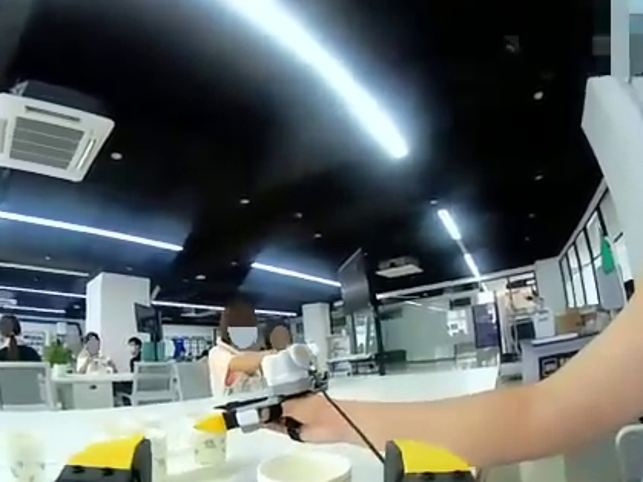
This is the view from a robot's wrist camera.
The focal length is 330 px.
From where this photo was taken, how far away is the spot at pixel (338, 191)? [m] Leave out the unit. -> 3.62
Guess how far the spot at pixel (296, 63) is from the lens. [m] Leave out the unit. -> 1.97
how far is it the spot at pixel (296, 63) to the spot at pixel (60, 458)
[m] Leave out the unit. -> 2.31
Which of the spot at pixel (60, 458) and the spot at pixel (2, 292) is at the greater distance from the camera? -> spot at pixel (2, 292)
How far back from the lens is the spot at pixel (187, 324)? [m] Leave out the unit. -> 6.05
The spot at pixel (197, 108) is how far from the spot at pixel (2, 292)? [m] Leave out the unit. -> 5.95
